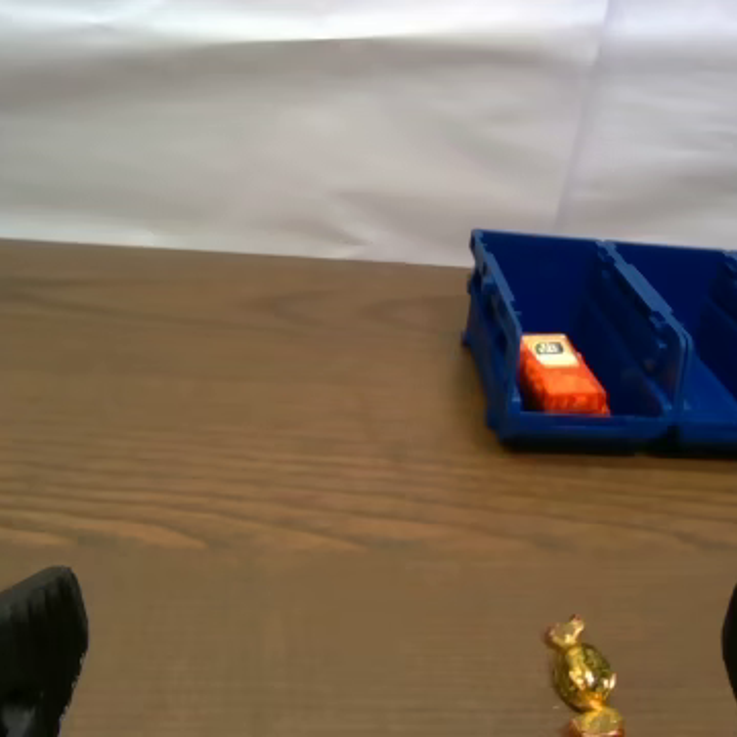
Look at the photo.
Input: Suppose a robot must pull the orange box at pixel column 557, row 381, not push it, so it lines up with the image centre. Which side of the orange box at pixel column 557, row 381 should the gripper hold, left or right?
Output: left
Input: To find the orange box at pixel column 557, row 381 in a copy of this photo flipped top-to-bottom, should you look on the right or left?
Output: right
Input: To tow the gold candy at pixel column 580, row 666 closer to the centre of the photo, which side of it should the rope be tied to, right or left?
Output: left
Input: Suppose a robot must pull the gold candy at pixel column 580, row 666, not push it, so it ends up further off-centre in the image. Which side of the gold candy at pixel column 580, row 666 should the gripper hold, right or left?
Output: right
